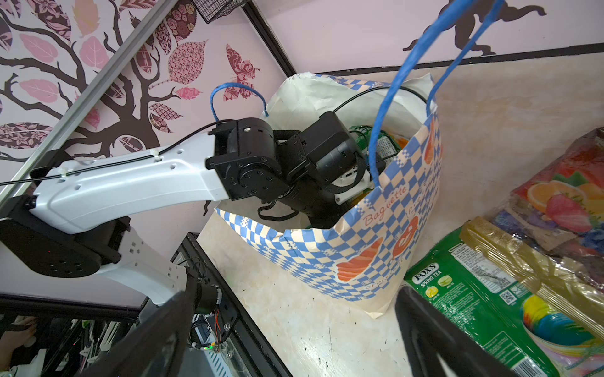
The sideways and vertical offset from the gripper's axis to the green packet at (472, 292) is 23.4 centimeters to the right and 15.9 centimeters down.
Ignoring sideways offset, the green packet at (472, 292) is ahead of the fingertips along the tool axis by 12.7 centimeters.
